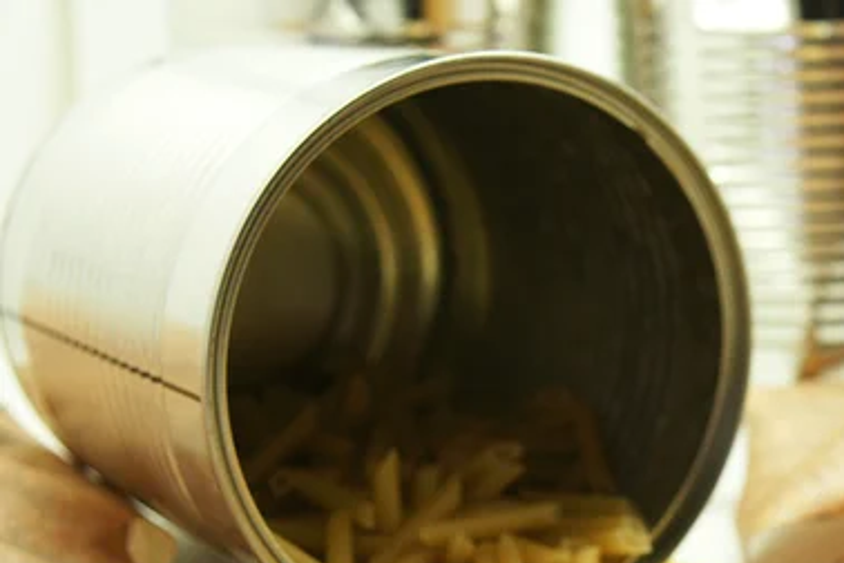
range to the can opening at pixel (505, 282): 0.480 m
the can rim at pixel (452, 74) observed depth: 0.387 m
